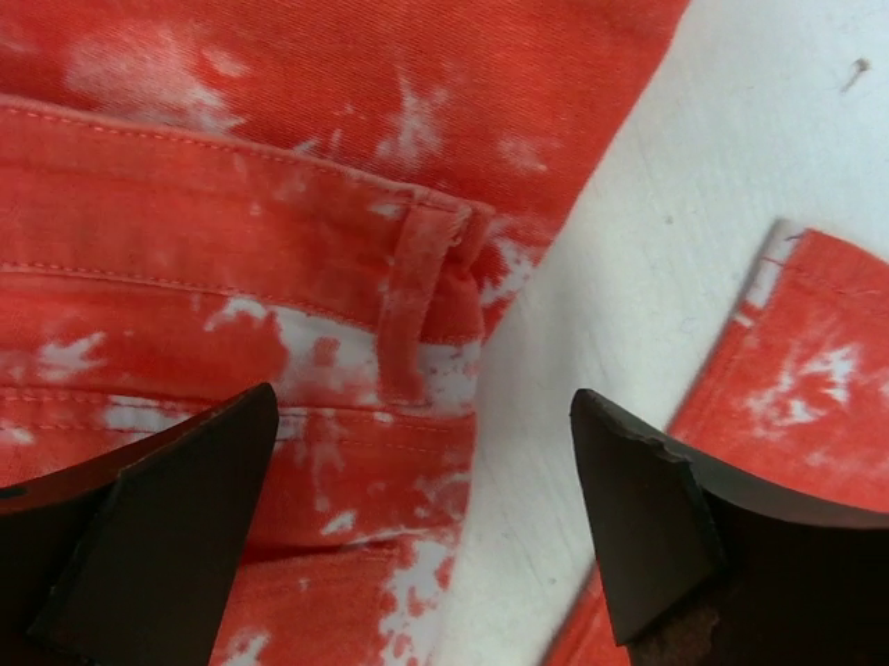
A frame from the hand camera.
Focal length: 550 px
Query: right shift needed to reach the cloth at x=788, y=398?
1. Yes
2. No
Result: 1
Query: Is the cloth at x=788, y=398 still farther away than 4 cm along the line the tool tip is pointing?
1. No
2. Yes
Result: 1
